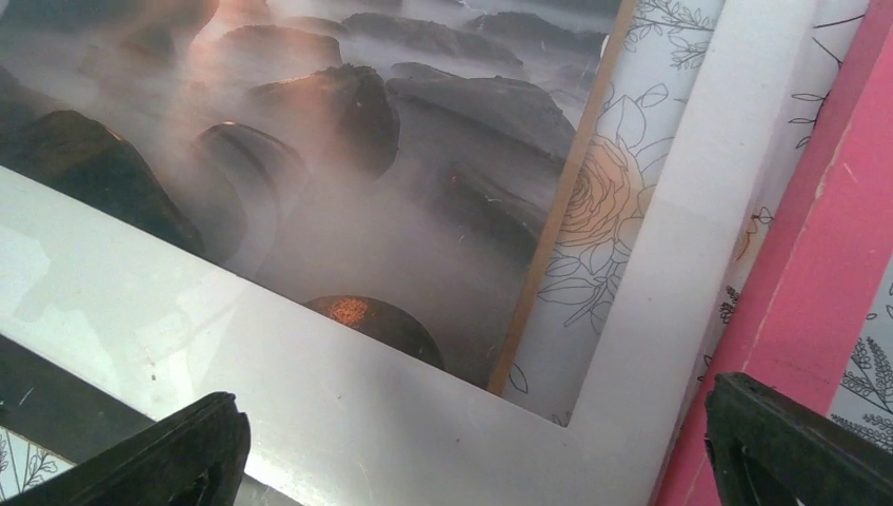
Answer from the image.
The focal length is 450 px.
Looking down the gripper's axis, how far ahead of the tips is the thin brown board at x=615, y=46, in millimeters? 91mm
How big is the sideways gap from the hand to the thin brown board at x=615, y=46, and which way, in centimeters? 5.0cm right
